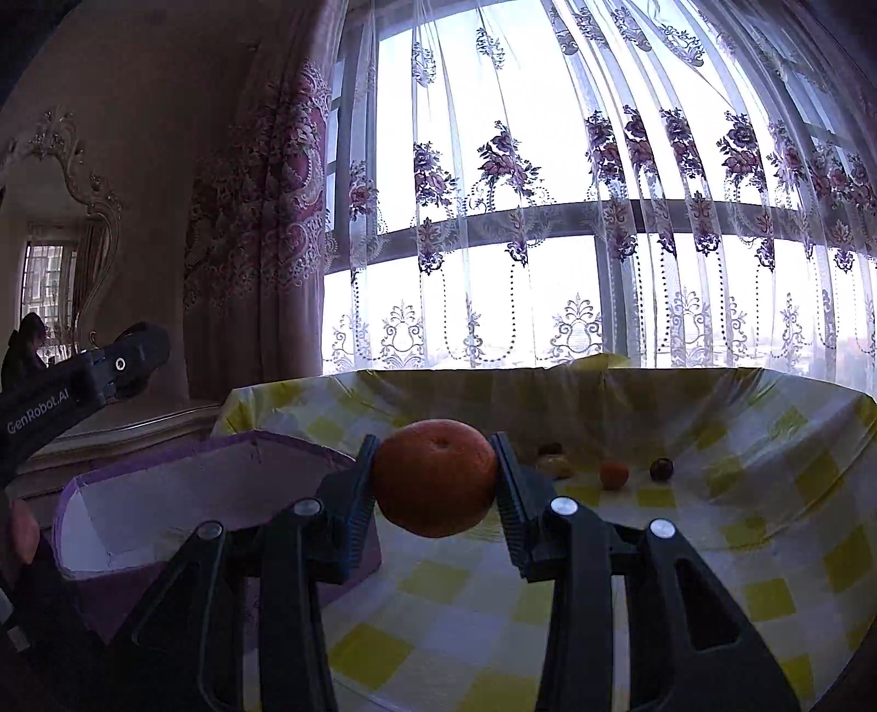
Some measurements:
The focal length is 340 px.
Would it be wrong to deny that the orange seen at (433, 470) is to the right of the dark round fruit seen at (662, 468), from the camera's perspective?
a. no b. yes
a.
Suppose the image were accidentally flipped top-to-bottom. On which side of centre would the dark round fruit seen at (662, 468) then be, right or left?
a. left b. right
b.
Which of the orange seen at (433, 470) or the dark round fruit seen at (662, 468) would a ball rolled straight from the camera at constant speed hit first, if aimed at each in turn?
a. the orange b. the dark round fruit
a.
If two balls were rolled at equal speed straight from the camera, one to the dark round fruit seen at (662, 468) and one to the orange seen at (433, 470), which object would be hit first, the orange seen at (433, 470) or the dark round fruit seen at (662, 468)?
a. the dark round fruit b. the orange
b.
